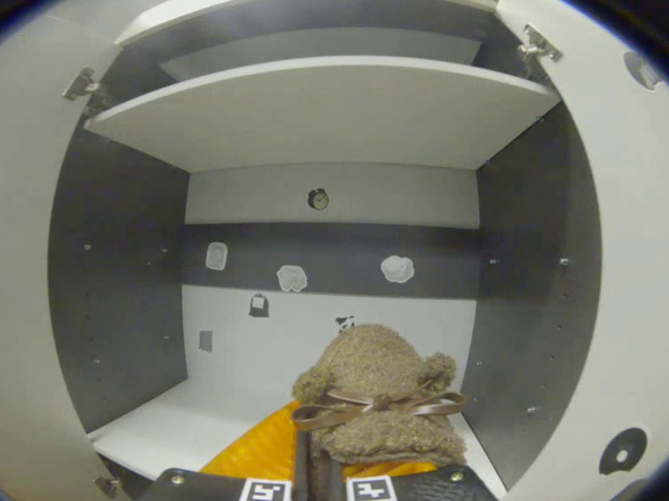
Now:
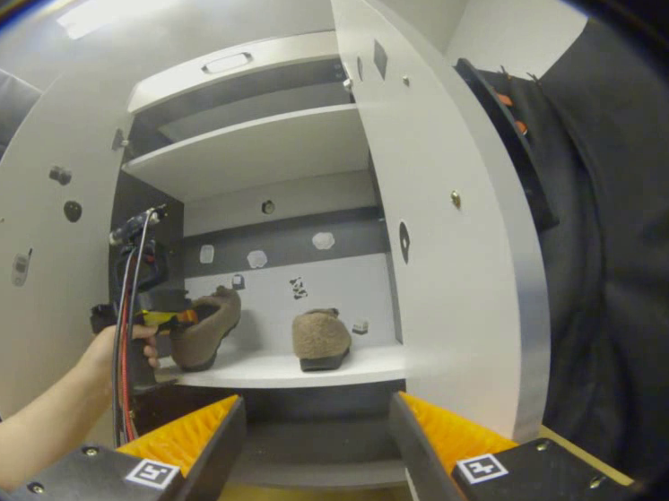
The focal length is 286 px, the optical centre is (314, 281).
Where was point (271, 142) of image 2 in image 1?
[361, 99]
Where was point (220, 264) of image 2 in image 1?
[234, 275]
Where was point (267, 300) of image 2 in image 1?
[299, 341]
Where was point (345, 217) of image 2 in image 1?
[435, 238]
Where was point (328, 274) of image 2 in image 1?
[394, 319]
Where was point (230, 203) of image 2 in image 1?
[259, 183]
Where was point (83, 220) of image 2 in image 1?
out of view
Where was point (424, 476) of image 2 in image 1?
on the gripper
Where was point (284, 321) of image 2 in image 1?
hidden
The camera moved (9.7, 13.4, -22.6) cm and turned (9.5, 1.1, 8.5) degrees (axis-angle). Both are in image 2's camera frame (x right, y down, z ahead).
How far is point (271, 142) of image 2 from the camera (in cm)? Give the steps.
Same point in image 1: (361, 99)
Lens distortion: too large to triangulate
Depth ≈ 49.0 cm
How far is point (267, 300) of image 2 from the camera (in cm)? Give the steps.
Same point in image 1: (299, 341)
Lens distortion: too large to triangulate
Depth ≈ 65.8 cm
